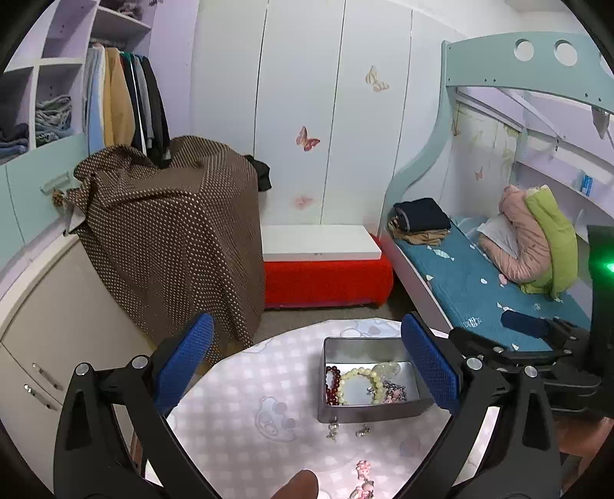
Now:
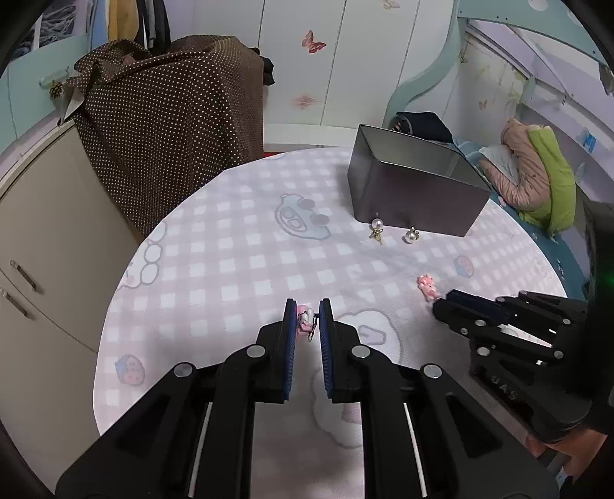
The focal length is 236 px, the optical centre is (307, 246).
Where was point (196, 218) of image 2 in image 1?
[196, 416]
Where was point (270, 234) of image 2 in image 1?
[251, 437]
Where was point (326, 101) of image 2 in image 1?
[324, 200]
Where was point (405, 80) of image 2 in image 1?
[401, 168]
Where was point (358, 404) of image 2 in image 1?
out of view
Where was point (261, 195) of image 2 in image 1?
[244, 398]
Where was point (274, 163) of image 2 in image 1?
[256, 359]
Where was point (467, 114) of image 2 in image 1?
[464, 189]
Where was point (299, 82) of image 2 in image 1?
[296, 182]
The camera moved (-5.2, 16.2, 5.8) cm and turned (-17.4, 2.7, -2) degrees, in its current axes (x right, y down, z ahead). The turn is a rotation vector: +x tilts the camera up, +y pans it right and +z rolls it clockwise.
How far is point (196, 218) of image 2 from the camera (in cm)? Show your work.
In image 1: (196, 416)
Lens distortion: too large to triangulate
Estimated depth ≈ 20.3 cm
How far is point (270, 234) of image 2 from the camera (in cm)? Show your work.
In image 1: (251, 437)
Lens distortion: too large to triangulate
Estimated depth ≈ 20.0 cm
